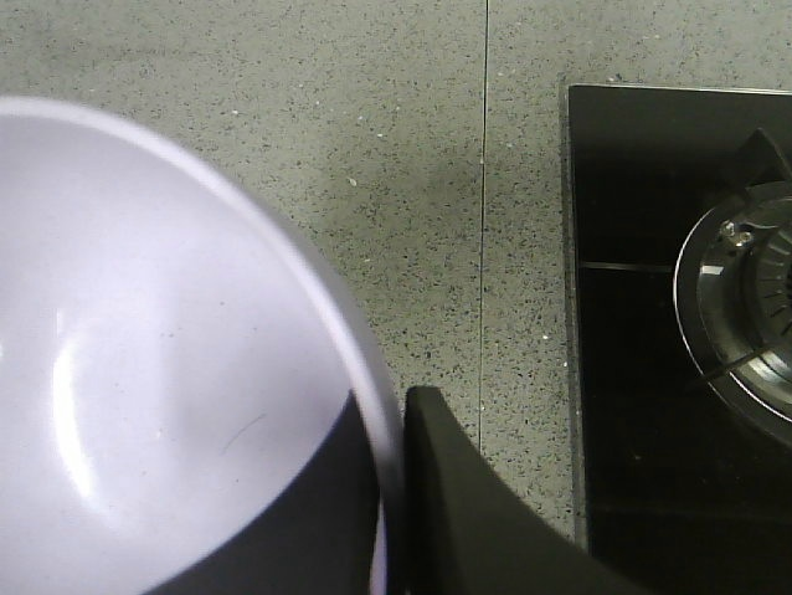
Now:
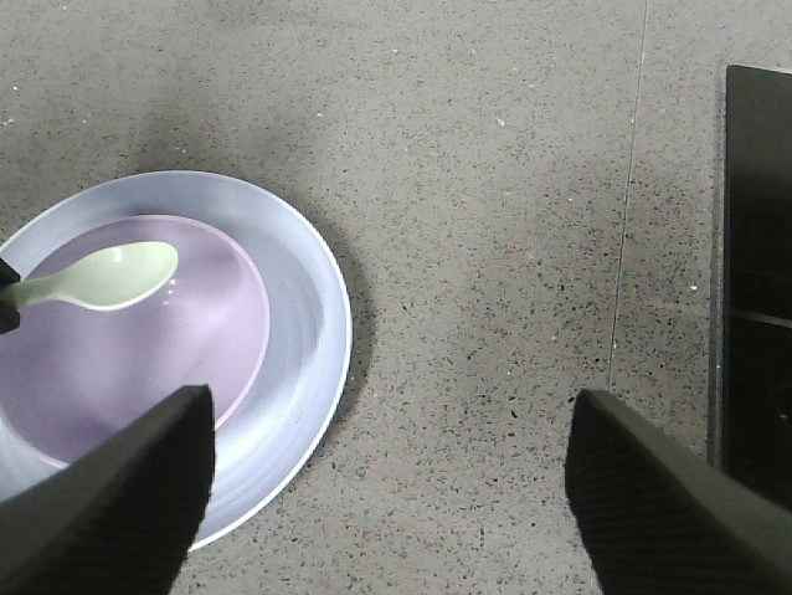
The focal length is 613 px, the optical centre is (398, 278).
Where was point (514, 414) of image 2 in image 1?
hidden
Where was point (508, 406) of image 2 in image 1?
hidden
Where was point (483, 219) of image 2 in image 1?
hidden
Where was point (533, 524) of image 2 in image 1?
out of view
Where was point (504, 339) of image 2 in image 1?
hidden
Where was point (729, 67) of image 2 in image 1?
[570, 88]
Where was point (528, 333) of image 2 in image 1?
hidden
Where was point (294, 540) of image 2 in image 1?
out of view
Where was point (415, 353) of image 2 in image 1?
hidden
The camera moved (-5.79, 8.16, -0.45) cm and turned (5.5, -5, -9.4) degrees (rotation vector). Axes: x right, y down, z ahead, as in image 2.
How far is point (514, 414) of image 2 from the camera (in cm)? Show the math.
Same point in image 1: hidden, so can't triangulate
Estimated depth: about 32.9 cm
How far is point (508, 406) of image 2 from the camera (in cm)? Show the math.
Same point in image 1: hidden, so can't triangulate
Estimated depth: about 33.1 cm
